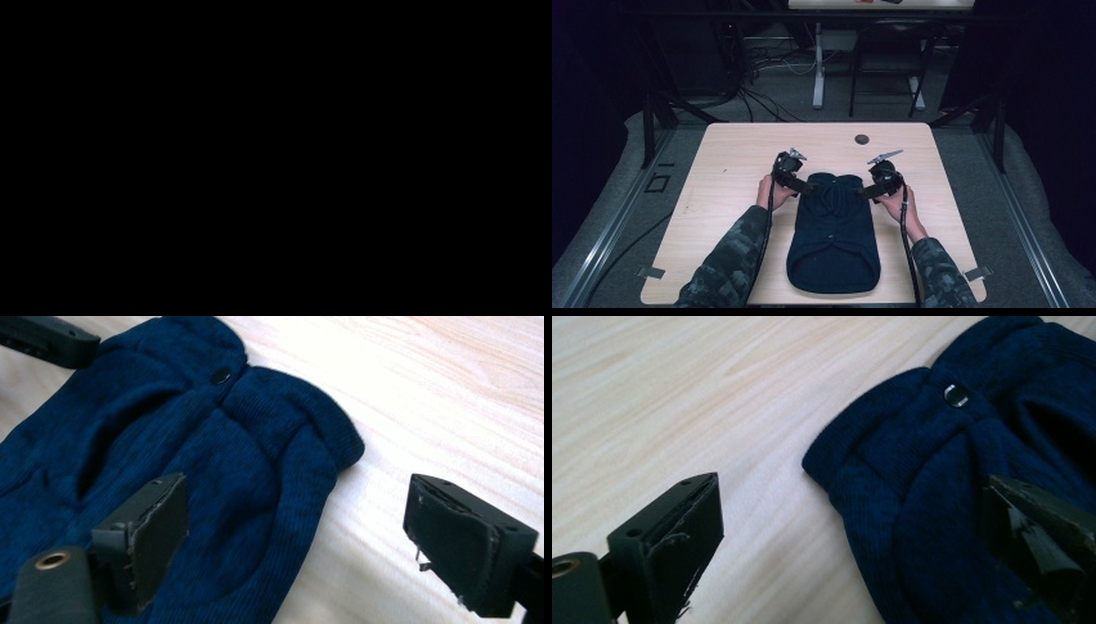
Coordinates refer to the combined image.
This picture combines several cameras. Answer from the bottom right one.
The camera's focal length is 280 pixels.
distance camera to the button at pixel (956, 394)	14 centimeters
